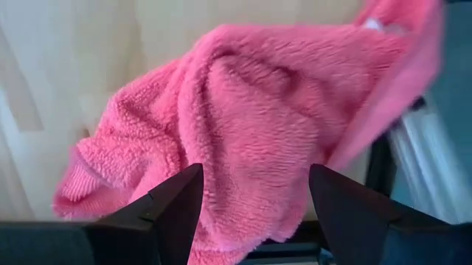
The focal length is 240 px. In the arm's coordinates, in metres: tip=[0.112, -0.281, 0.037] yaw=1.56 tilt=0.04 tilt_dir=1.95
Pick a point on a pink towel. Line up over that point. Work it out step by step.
Pink towel: pixel (281, 96)
Spot straight below the gripper: (255, 156)
Error right in the picture ≈ 0.014 m
Error up in the picture ≈ 0.031 m
Picture right, in the arm's axes = (cos(yaw), sin(yaw)) = (cos(1.56), sin(1.56)) = (0.011, 1.000)
Picture up, in the arm's axes = (-sin(yaw), cos(yaw)) = (-1.000, 0.011)
Move = error right · picture right + error up · picture up = 0.014 · (0.011, 1.000) + 0.031 · (-1.000, 0.011) = (-0.031, 0.014) m
Target = tip + move = (0.112, -0.281) + (-0.031, 0.014) = (0.081, -0.267) m
Length of the move = √((-0.031)² + 0.014²) = 0.034 m
Already lined up (within 0.02 m)? 0.034 ≥ 0.02, so no
